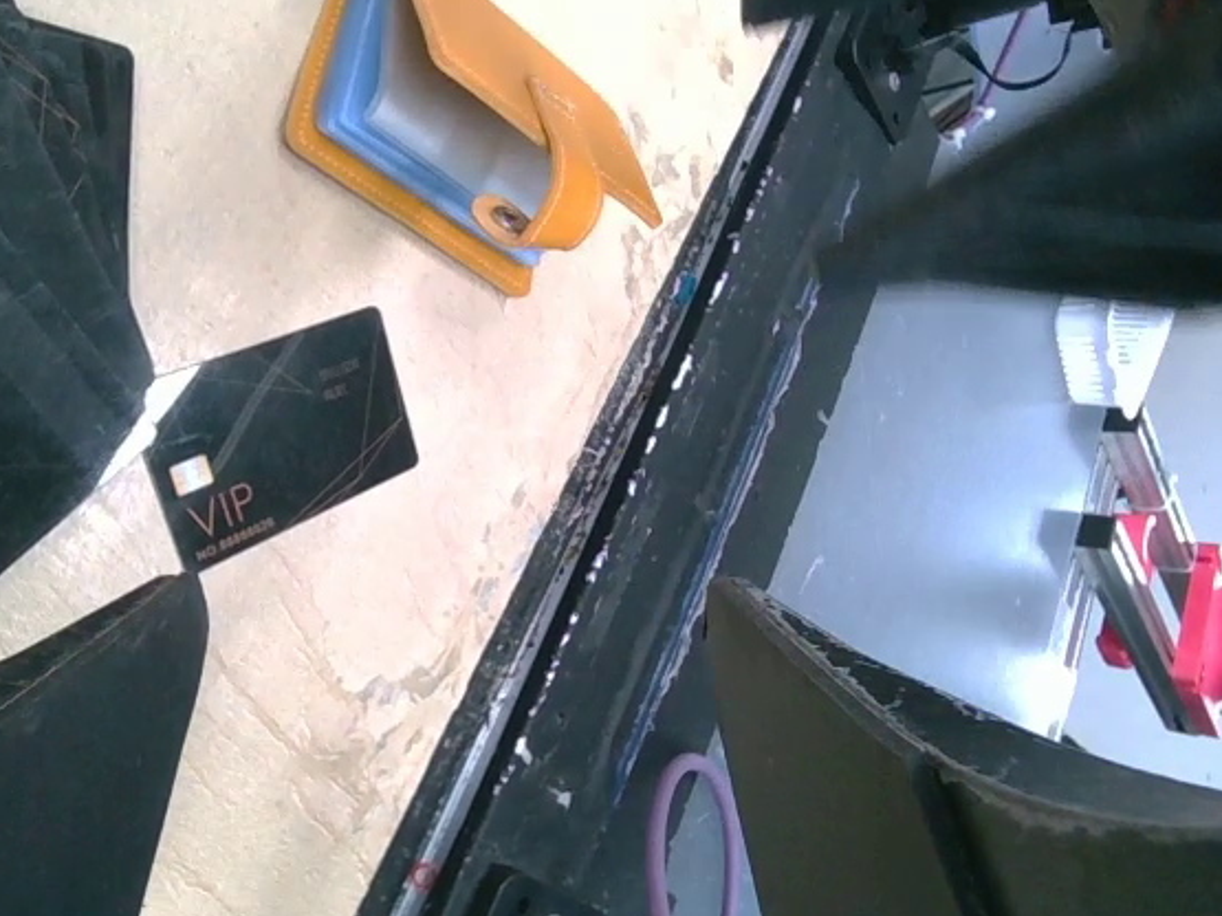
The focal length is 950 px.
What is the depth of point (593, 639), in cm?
36.9
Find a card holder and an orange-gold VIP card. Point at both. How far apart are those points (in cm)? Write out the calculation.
Card holder: pixel (443, 115), depth ~ 28.4 cm
Orange-gold VIP card: pixel (282, 430), depth ~ 27.6 cm
Gap in the image plane ~ 10.6 cm
Depth gap = 28.4 - 27.6 = 0.8 cm
Distance = sqrt(gap in the image plane**2 + depth gap**2) = sqrt(10.6**2 + 0.8**2) = 10.6 cm
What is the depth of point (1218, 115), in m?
0.152
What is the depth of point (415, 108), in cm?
27.7
